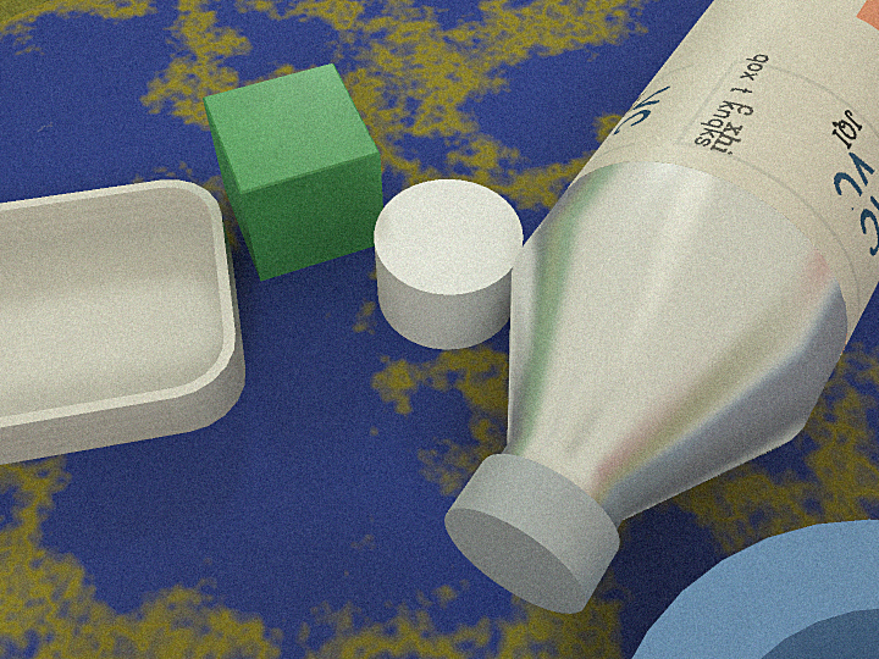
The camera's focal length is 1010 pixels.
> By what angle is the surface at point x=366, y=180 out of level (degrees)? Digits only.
90
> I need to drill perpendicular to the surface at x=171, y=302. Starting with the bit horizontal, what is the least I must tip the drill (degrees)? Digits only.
90
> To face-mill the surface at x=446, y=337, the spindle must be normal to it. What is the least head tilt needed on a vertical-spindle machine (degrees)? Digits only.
90
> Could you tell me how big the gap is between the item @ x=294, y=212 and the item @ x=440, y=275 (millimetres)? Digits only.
5
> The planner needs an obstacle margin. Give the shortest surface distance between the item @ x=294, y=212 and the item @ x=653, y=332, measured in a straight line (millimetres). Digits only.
45
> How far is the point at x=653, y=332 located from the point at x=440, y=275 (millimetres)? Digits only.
67
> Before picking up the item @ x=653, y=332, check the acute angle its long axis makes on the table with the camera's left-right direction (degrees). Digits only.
57
